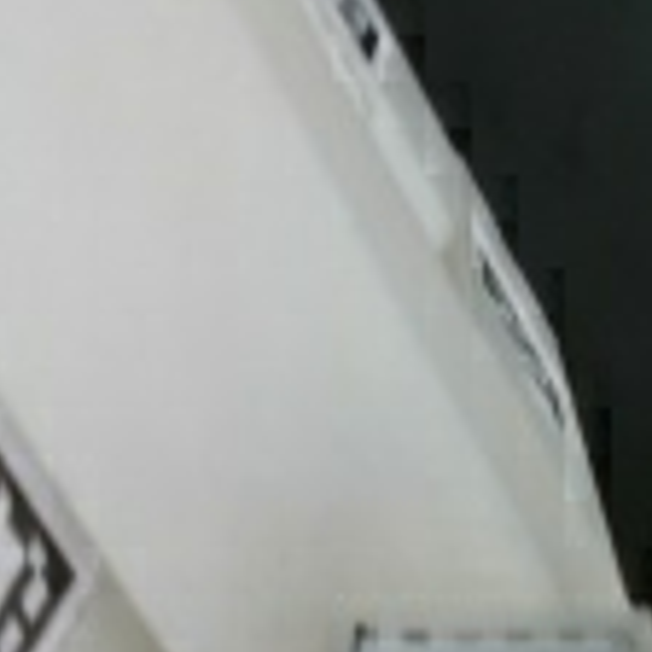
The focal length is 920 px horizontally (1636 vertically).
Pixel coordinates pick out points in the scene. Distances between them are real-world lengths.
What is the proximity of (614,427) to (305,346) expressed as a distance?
0.383ft

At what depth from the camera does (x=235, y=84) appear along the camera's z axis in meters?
0.08

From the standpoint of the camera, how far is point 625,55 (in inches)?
6.83

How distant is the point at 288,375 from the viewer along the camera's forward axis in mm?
86

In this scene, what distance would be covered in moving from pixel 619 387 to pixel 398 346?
0.11m

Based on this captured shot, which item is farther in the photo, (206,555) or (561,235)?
(561,235)

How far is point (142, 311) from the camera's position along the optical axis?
8.7 centimetres

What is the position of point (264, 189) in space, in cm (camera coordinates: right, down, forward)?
(-0.5, -0.7, 8.4)

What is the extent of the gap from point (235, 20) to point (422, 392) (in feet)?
0.08

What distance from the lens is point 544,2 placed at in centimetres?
17.4

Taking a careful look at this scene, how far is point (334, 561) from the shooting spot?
8.9cm

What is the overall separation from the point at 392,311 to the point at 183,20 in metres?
0.02

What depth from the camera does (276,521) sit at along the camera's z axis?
0.291 feet

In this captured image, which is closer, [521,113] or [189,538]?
[189,538]

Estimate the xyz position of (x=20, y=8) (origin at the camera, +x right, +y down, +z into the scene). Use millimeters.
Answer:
(-26, -15, 84)

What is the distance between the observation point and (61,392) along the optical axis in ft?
0.29

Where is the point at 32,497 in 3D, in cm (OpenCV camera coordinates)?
(-5.1, 1.7, 16.8)

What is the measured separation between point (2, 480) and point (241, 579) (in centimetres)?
9.1

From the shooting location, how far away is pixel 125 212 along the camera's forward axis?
8.6 cm
